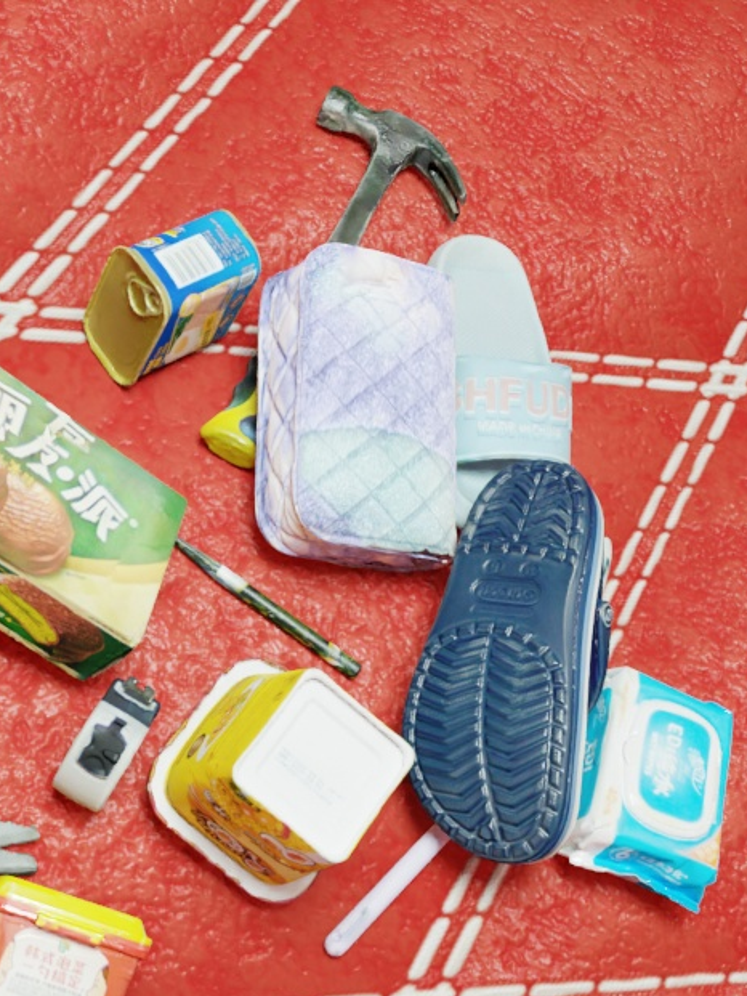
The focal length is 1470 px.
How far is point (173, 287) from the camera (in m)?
0.901
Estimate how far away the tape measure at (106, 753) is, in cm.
81.5
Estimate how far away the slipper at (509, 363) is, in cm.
100.2
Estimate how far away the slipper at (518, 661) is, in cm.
89.5
